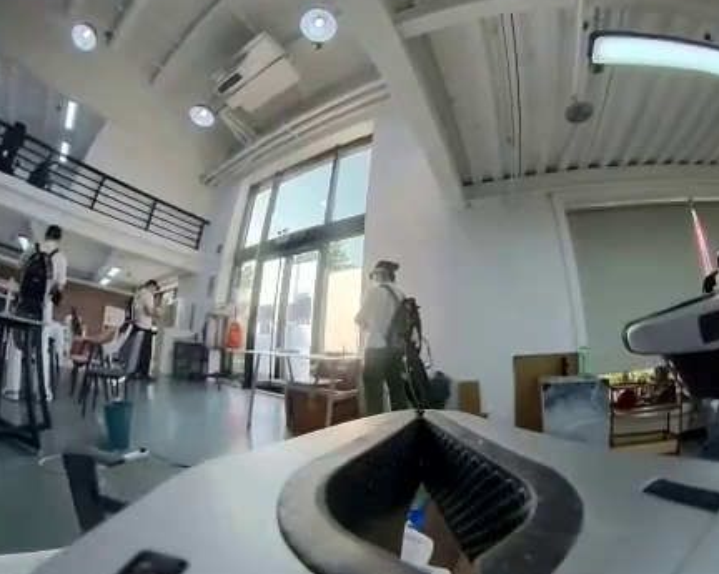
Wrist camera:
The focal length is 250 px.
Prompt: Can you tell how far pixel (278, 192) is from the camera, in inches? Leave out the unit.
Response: 222

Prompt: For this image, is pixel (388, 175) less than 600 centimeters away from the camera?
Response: Yes.

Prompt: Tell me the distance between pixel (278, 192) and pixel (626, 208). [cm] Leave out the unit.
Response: 635

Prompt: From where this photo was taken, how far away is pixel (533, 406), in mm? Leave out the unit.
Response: 1927

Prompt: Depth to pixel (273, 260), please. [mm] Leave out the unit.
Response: 5019

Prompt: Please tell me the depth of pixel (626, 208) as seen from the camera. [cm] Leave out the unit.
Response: 187

